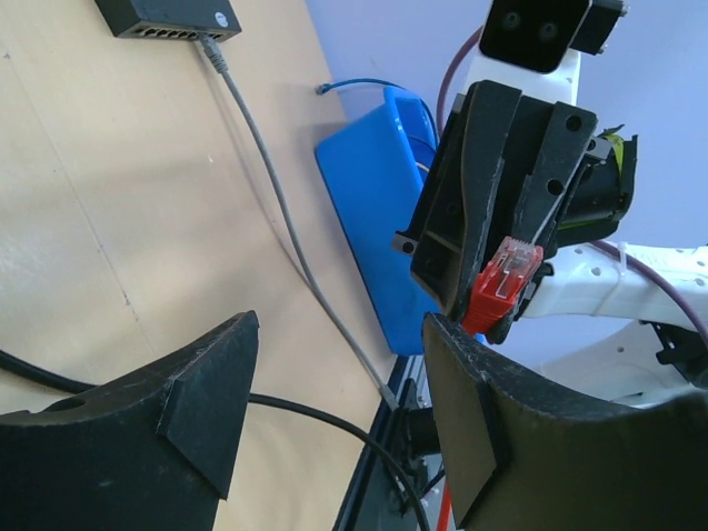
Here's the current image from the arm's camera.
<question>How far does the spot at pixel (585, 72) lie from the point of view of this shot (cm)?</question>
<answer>69.2</answer>
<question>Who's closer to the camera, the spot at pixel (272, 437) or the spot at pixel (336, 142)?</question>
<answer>spot at pixel (272, 437)</answer>
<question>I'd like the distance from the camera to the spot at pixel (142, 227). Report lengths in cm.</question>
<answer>27.8</answer>
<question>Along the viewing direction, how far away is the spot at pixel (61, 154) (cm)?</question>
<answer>23.9</answer>
